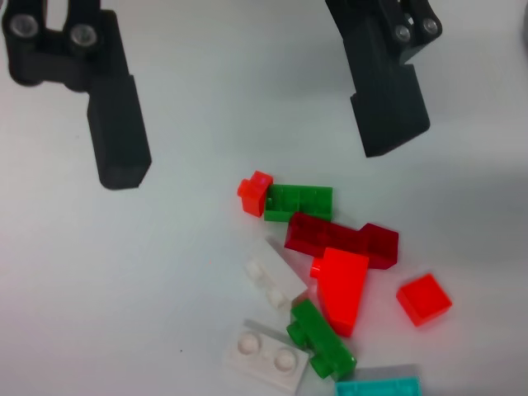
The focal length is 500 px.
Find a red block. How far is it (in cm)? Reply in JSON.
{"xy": [422, 297], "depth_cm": 20.6}
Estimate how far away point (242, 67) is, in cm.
29.5
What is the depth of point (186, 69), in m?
0.295
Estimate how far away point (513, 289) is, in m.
0.219
